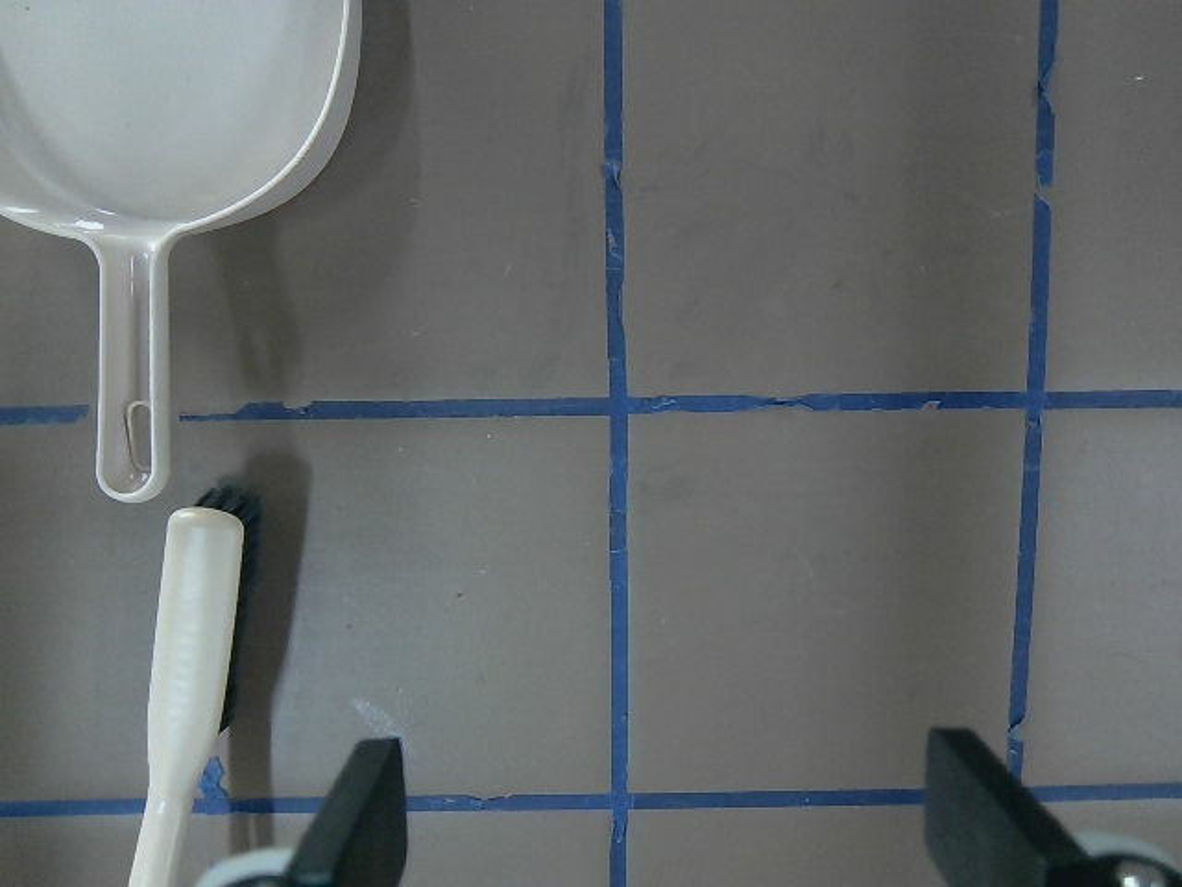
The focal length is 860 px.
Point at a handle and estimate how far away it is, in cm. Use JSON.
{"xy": [133, 267], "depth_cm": 41.0}
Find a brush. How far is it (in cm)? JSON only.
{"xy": [211, 544], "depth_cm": 44.3}
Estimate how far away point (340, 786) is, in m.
0.128
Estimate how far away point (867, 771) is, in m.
0.515
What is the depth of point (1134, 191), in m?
0.474
